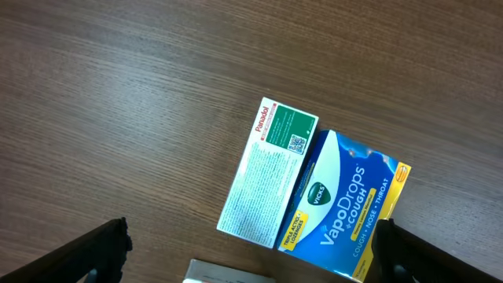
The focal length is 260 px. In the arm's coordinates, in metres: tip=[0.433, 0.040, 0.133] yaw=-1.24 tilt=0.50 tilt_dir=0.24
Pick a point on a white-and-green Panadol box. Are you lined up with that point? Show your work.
White-and-green Panadol box: pixel (267, 173)
Where the gripper would land: (243, 188)
Error right in the picture ≈ 0.020 m
Error up in the picture ≈ 0.013 m
Picture right, in the arm's axes = (cos(yaw), sin(yaw)) = (cos(-1.24), sin(-1.24)) = (0.325, -0.946)
Picture up, in the arm's axes = (-sin(yaw), cos(yaw)) = (0.946, 0.325)
Move = error right * picture right + error up * picture up = 0.020 * (0.325, -0.946) + 0.013 * (0.946, 0.325) = (0.019, -0.015) m
New position = tip + move = (0.433, 0.040) + (0.019, -0.015) = (0.452, 0.025) m
Length of the move = sqrt(0.019^2 + (-0.015)^2) = 0.024 m
Lined up (within 0.02 m)? 0.024 >= 0.02, so no
